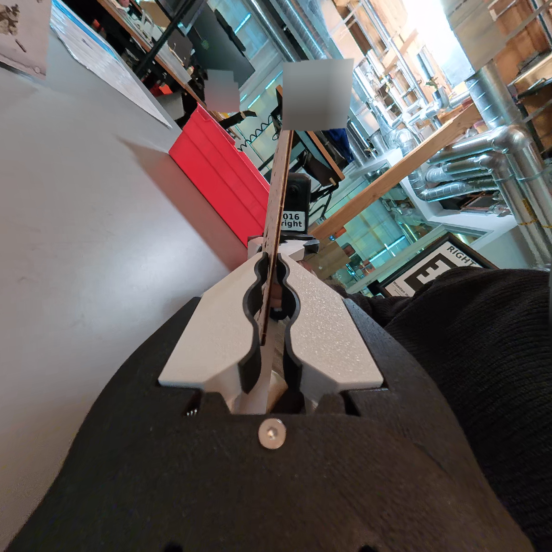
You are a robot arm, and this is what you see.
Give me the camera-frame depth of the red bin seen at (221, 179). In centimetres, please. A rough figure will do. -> 43
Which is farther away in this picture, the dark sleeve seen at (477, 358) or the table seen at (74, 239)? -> dark sleeve
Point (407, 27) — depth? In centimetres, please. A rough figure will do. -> 292
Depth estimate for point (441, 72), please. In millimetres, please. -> 2293
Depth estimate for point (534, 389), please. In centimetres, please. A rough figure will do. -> 20
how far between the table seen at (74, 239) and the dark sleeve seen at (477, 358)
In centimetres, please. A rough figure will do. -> 38
